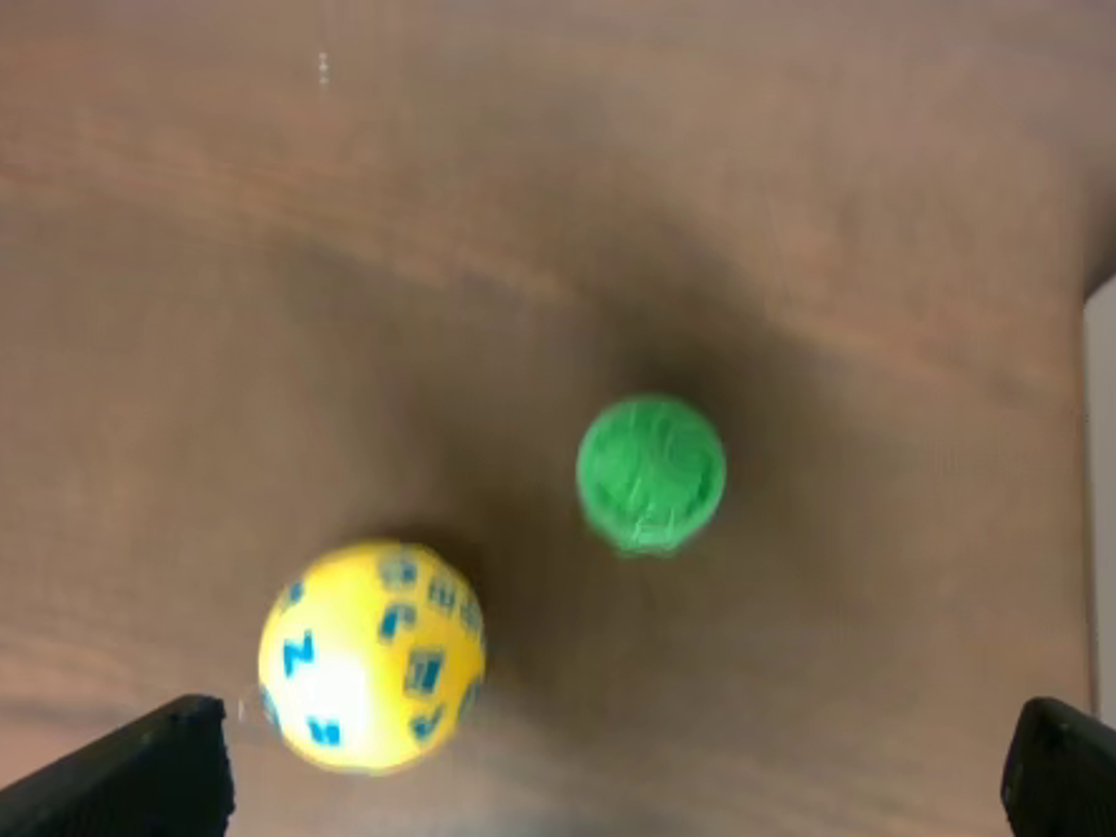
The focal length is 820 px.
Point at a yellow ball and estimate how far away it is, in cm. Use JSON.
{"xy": [375, 624], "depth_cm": 22.2}
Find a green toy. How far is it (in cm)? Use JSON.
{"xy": [654, 451], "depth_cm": 28.3}
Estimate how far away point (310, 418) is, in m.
0.307
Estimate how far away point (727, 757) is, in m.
0.278
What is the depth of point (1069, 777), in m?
0.083
